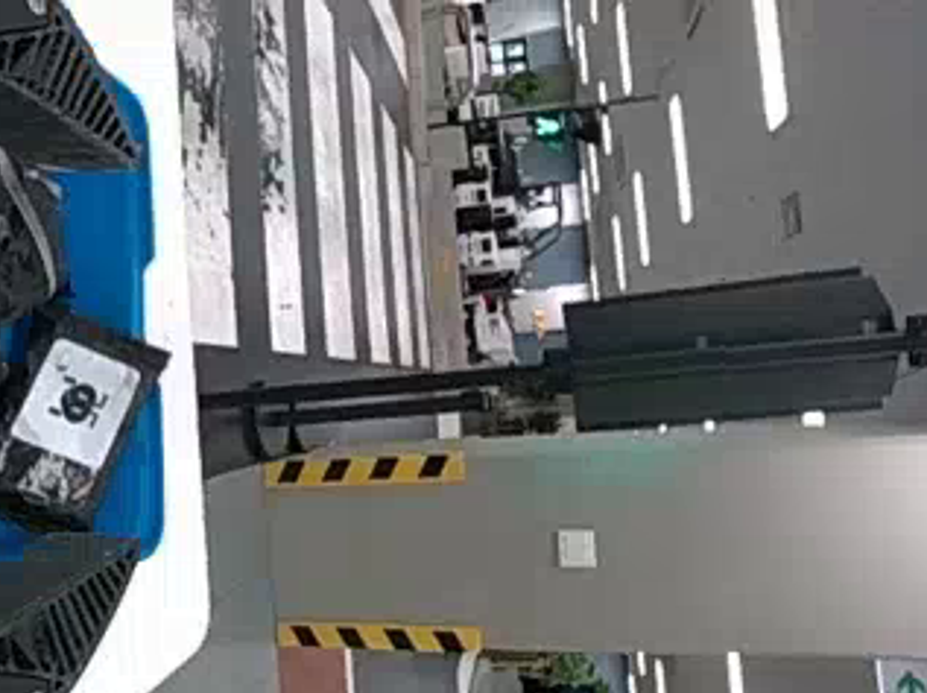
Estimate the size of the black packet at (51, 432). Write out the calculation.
Real span ≈ 12.5 cm
Endpoints: (11, 519), (100, 328)
Apparent span = √((100 − 11)² + (519 − 328)²) = 211 px
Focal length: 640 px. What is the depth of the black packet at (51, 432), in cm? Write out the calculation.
Depth = focal length × real span ÷ apparent span = 640 × 12.5 ÷ 211 = 37.9 cm
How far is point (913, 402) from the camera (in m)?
2.778
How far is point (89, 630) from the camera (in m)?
0.144
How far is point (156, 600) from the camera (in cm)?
54.1
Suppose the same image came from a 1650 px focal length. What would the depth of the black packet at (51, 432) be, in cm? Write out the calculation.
Depth = focal length × real span ÷ apparent span = 1650 × 12.5 ÷ 211 = 97.7 cm
